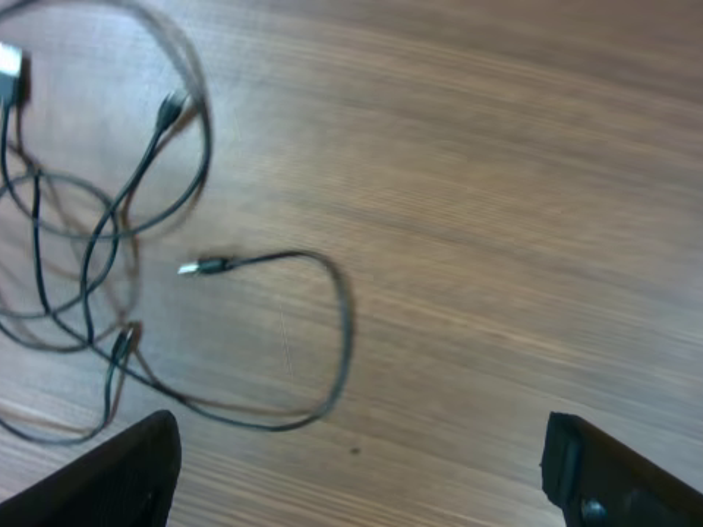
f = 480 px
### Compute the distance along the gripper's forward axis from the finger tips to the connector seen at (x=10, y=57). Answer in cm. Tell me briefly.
23.3 centimetres or so.

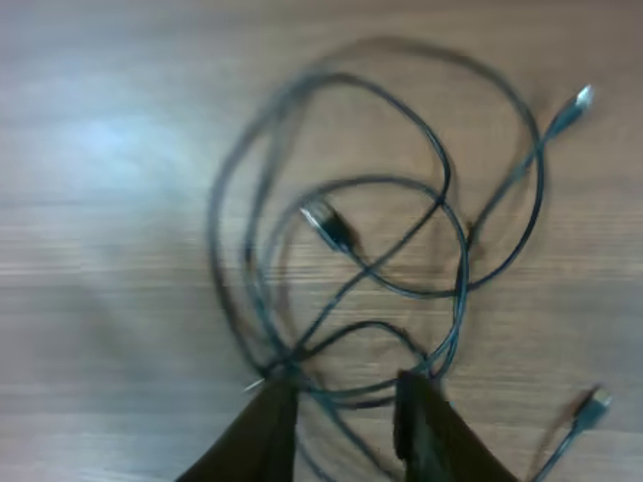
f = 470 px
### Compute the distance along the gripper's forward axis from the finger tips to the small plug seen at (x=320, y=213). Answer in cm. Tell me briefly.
18.0 centimetres or so.

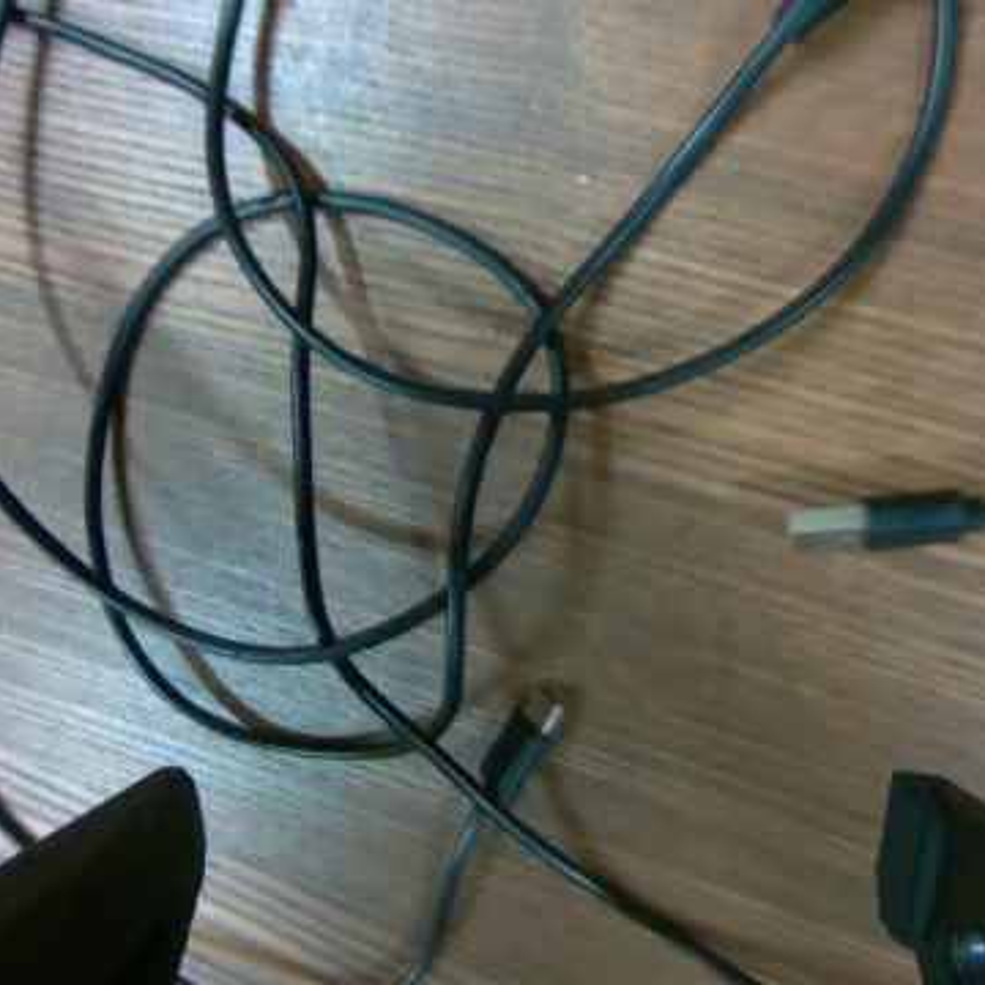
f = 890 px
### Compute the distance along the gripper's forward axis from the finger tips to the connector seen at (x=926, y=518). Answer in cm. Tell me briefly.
6.8 centimetres or so.

